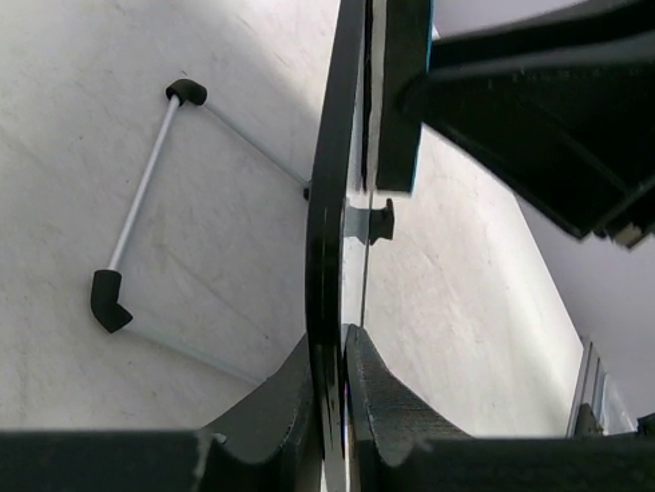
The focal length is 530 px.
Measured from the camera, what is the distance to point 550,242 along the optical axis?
87.1 centimetres

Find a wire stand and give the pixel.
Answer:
(142, 202)

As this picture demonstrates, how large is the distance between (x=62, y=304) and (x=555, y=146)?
18.6cm

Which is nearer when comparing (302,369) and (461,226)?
(302,369)

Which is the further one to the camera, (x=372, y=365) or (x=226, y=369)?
(x=226, y=369)

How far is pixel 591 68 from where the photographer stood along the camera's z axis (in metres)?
0.160

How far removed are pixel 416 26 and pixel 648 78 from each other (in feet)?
0.236

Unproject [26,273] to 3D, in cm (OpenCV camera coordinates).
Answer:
(-11.1, 1.0, 19.3)

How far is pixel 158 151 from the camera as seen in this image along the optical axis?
0.871ft

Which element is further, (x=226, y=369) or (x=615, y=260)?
(x=615, y=260)

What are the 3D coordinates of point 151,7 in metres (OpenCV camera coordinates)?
(-0.099, -0.134, 0.305)

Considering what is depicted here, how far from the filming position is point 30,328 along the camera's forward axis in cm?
18.7

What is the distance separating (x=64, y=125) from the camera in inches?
9.07

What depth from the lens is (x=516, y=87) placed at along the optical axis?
167 millimetres

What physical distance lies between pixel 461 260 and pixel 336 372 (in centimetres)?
45.9

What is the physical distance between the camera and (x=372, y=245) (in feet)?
1.306

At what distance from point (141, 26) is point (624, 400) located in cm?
93.2

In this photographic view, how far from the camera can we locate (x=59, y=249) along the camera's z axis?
0.207m
